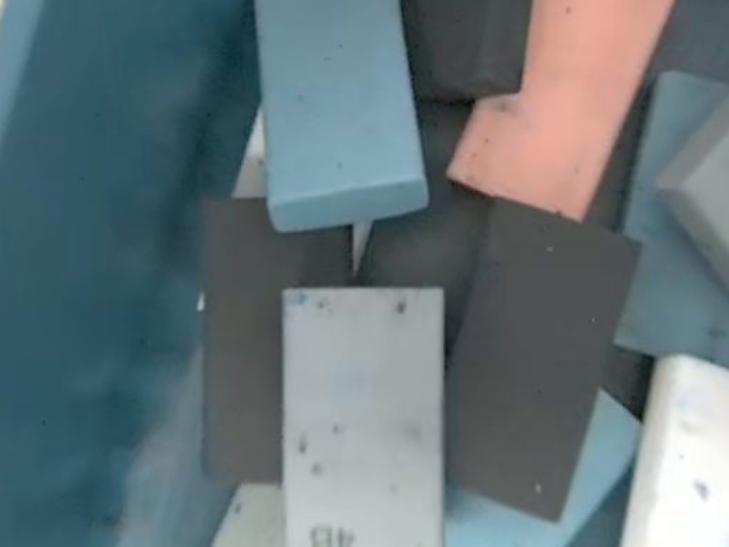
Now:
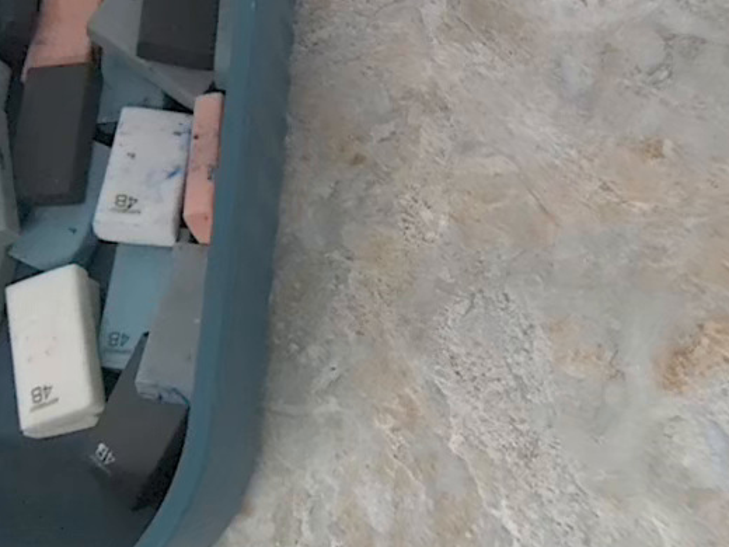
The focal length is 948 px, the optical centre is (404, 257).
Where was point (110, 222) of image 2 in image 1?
out of view
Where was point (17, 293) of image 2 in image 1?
out of view
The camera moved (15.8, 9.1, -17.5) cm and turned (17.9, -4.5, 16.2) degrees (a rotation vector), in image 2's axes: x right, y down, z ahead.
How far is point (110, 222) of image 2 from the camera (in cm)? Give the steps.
Same point in image 1: out of view, so can't triangulate
Depth ≈ 29.2 cm
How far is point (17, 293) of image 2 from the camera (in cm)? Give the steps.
Same point in image 1: out of view, so can't triangulate
Depth ≈ 29.5 cm
